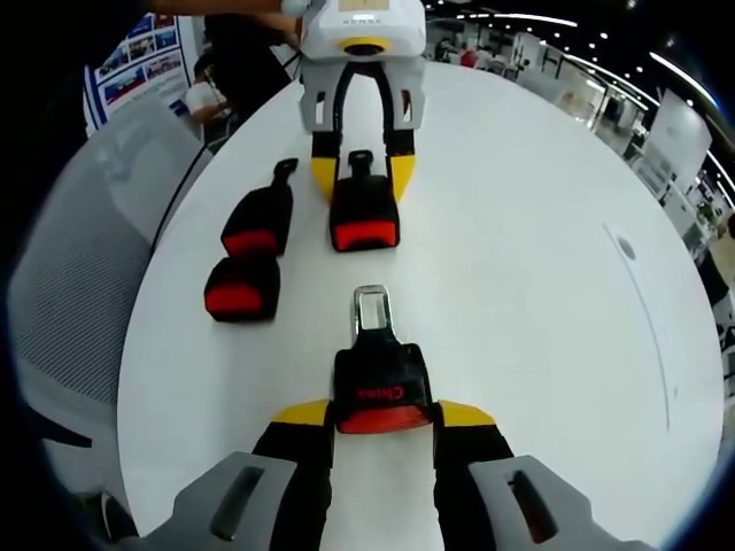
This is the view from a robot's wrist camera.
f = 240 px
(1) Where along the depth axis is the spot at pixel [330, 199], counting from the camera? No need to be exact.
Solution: about 20 centimetres
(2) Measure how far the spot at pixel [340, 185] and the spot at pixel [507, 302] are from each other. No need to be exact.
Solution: about 17 centimetres
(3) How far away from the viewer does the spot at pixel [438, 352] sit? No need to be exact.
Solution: about 15 centimetres
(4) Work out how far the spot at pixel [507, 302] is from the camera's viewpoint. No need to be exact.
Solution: about 17 centimetres
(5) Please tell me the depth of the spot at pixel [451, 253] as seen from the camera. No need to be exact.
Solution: about 19 centimetres
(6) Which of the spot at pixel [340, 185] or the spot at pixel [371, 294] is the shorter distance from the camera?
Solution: the spot at pixel [371, 294]
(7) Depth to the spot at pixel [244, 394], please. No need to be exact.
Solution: about 13 centimetres
